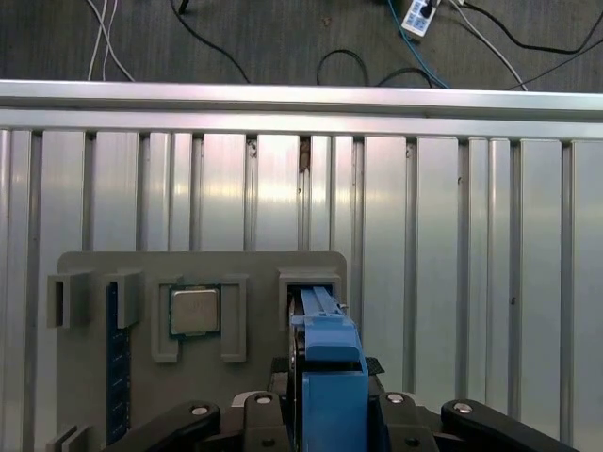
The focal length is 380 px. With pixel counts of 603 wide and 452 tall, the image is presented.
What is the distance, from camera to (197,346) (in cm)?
26.5

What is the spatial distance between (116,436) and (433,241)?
0.260 m

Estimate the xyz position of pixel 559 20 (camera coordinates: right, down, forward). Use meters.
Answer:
(0.821, -0.664, 1.169)

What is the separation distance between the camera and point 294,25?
1.141 metres

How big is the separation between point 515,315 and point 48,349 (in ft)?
1.147

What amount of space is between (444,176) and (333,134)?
0.090 m

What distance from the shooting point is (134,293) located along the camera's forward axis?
0.256m

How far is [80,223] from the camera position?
0.903 ft

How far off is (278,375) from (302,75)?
1134mm

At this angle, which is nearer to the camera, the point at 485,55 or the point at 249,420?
the point at 249,420

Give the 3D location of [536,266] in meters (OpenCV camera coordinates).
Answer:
(0.180, 0.027, 0.281)

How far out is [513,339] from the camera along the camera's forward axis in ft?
0.923

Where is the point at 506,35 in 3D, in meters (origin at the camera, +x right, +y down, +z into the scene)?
(0.651, -0.613, 1.160)

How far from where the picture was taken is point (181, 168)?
27.7 centimetres

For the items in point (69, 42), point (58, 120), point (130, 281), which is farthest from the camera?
point (69, 42)

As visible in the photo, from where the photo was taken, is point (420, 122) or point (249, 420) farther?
point (420, 122)

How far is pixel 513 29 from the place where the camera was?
1.162 metres

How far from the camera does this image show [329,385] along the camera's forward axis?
119 millimetres

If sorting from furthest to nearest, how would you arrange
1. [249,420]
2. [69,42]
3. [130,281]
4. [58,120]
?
1. [69,42]
2. [58,120]
3. [130,281]
4. [249,420]

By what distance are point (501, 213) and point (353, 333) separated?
0.208 meters

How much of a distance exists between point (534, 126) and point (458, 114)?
0.188 ft

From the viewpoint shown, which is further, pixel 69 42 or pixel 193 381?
pixel 69 42

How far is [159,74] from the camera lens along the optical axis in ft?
3.731
